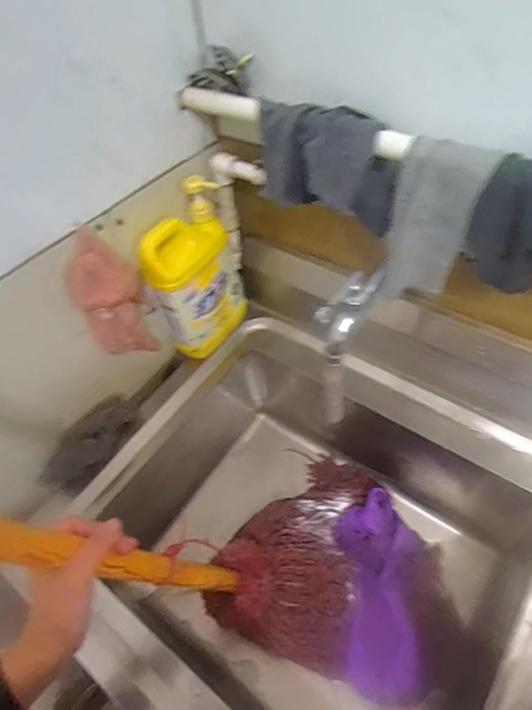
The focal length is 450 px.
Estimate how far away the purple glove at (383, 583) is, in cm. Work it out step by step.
Edges: (374, 487), (390, 705)
Physical size ≈ 32.6 cm
Size in the image = √((390 − 374)² + (705 − 487)²) = 219 px
Depth = focal length × physical size / size in the image = 450 × 32.6 / 219 = 67.0 cm
